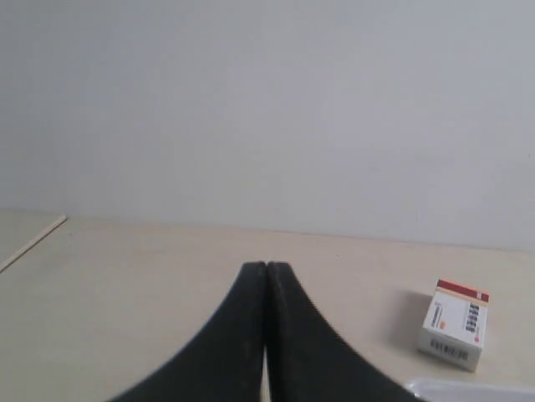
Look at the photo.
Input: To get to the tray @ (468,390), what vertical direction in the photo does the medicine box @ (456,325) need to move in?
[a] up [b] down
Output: [b]
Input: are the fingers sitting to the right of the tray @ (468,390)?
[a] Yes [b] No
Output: [b]
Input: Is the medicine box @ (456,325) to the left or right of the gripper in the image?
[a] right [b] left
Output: [a]
